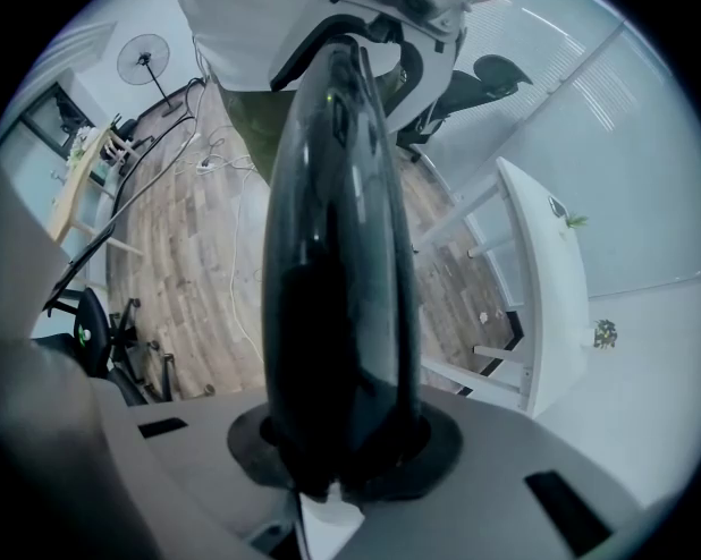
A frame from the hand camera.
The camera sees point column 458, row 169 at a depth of 112.4 cm.
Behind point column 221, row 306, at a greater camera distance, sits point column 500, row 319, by 22.4 cm.
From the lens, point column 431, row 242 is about 99.7 cm away.
